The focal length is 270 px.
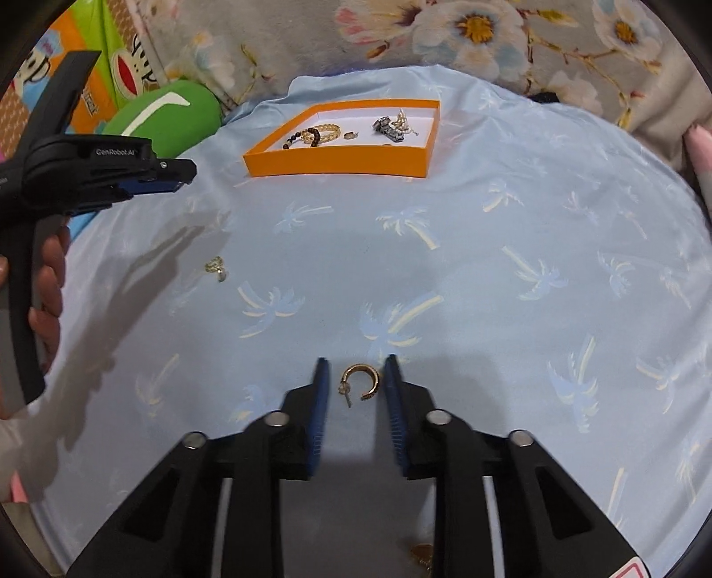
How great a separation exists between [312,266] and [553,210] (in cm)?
20.8

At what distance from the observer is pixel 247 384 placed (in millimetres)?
130

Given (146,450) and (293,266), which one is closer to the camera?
(146,450)

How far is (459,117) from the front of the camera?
0.31 meters

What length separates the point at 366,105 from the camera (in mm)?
354

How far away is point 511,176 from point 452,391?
0.736ft

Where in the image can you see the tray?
[337, 162]

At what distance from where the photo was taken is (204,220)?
0.24 m

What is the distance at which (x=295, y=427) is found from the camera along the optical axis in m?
0.08

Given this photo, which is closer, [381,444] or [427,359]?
[381,444]

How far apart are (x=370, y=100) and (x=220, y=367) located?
1.364 feet

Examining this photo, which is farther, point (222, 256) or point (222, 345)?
point (222, 256)

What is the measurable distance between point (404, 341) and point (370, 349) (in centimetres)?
1.7

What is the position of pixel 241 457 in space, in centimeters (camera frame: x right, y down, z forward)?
(-3.0, 4.2, 5.9)

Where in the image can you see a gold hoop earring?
[362, 381]

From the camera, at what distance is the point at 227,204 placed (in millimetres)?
256

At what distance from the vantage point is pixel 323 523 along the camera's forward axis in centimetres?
8.5

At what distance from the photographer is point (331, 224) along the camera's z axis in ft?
0.67

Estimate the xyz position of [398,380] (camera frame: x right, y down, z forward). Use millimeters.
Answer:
(16, 32, 103)
